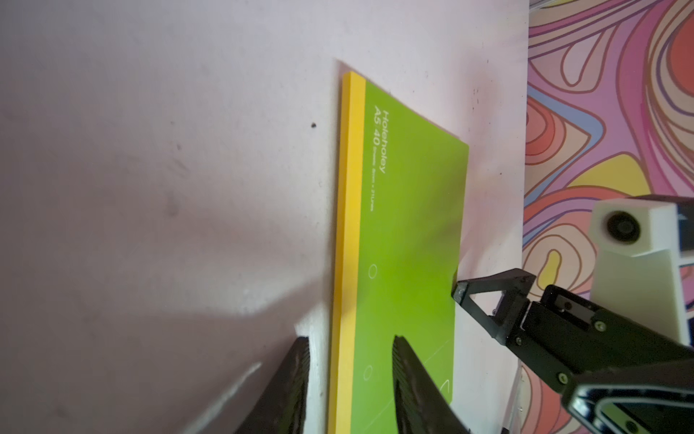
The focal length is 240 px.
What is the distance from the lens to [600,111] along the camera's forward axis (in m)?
0.44

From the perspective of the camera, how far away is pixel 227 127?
0.07 metres

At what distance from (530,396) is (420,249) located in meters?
0.74

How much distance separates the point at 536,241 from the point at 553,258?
4.4 centimetres

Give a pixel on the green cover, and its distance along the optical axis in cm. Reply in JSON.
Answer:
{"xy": [409, 226], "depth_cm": 14.6}

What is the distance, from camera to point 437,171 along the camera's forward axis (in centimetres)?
17.1

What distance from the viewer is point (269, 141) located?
8.1 centimetres

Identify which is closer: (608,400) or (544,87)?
(608,400)

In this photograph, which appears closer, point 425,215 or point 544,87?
point 425,215

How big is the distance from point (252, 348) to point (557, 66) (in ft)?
2.16

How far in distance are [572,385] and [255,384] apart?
14.2cm

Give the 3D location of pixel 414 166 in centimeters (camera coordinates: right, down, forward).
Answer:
(4.0, -2.7, 14.6)

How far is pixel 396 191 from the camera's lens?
0.13 meters

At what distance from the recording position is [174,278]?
6.4 centimetres

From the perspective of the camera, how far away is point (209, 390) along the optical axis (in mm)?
72

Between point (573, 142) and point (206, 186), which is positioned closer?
point (206, 186)

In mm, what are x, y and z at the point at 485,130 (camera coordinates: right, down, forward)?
(148, -85, 263)

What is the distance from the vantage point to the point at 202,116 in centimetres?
6.6
